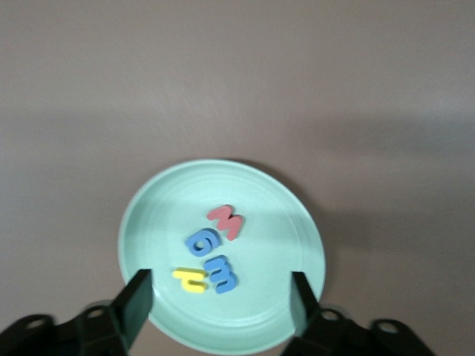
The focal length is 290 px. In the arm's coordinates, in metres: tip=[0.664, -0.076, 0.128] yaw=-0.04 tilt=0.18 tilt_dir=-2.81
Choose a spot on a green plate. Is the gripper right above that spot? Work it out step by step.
Green plate: at (243, 320)
Spot straight below the gripper: (249, 226)
Error right in the picture ≈ -0.009 m
Error up in the picture ≈ -0.103 m
Picture right, in the arm's axes = (cos(yaw), sin(yaw)) = (cos(-0.04), sin(-0.04)) = (0.999, -0.040)
Picture up, in the arm's axes = (-sin(yaw), cos(yaw)) = (0.040, 0.999)
Move = error right × picture right + error up × picture up = -0.009 × (0.999, -0.040) + (-0.103) × (0.040, 0.999) = (-0.013, -0.103) m
New position = tip + move = (0.664, -0.076) + (-0.013, -0.103) = (0.651, -0.179) m
Distance to move = √((-0.013)² + (-0.103)²) = 0.104 m
Lined up (within 0.02 m)? 0.104 ≥ 0.02, so no
